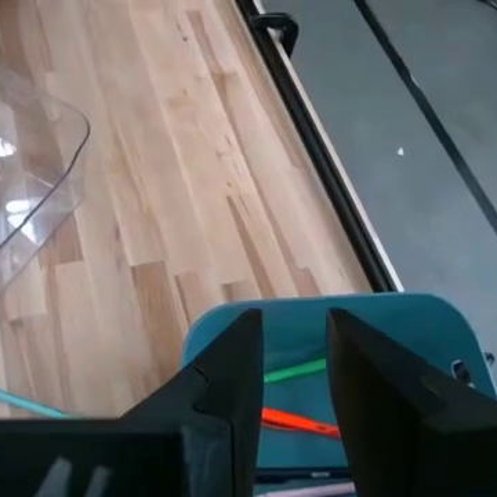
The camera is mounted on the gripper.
Suppose two grippers wait at opposite side edges of the image. Which one, left or right, has the shorter reach to the teal bin located at [418, 319]? Answer: right
Pushing the teal bin located at [418, 319] rightward: does that bring it nearer the image centre? Answer: no
